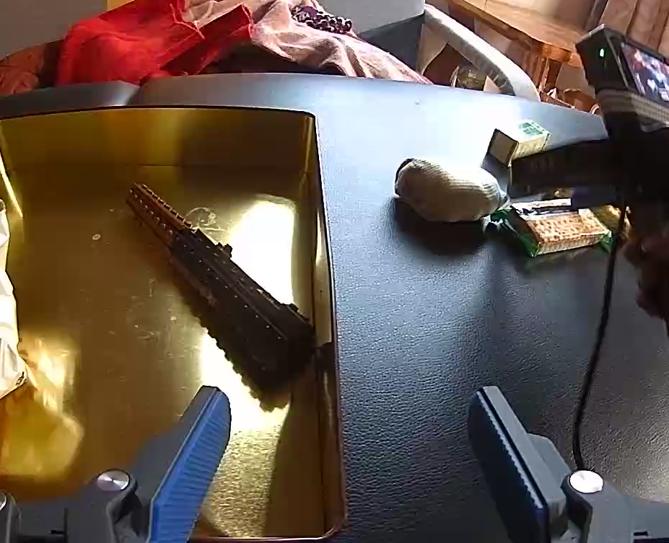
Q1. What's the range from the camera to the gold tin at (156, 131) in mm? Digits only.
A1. 304

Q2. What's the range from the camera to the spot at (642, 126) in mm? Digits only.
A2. 172

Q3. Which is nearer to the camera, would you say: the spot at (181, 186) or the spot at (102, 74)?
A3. spot at (181, 186)

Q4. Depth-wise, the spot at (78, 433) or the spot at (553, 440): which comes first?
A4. spot at (78, 433)

